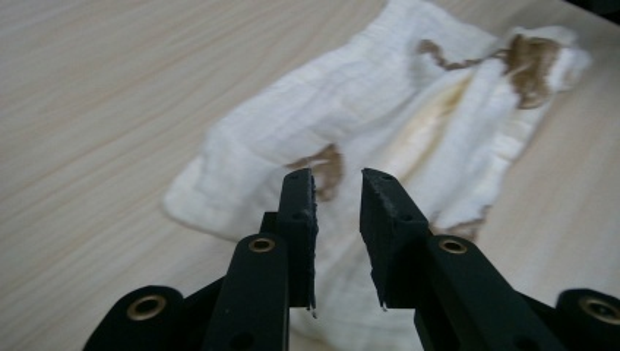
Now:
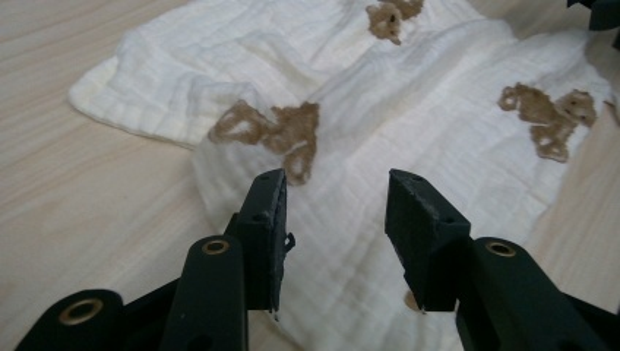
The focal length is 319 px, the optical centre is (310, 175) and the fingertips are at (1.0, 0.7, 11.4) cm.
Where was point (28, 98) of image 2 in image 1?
[127, 207]
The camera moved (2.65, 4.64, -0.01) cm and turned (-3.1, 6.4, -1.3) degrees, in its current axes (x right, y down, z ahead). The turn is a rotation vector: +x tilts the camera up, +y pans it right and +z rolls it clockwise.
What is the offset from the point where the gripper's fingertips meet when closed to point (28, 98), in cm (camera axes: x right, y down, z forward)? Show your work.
Match in image 1: (127, 207)
Lens distortion: small
Corrected for the turn = (127, 207) rotated by (3.1, -6.4, 1.3) degrees = (76, 187)
Shift in y = 187 − 98 = 89 px
Pixels from centre = 187 − 175 = 12 px
Depth = (focal length × move down − pixels from centre × move ahead) / shift = (319 × 4.64 − 12 × (-0.01)) / 89 = (1480.16 − (-0.12)) / 89 = 1480.28 / 89 = 16.6 cm
Right of the camera ≈ -14.8 cm
Down from the camera ≈ -4.1 cm
From the fingertips = (right, down, depth) − fingertips = (-14.8, -4.1, 16.6) − (1.0, 0.7, 11.4) = (-15.8, -4.8, 5.2) cm
Between the fingers? no
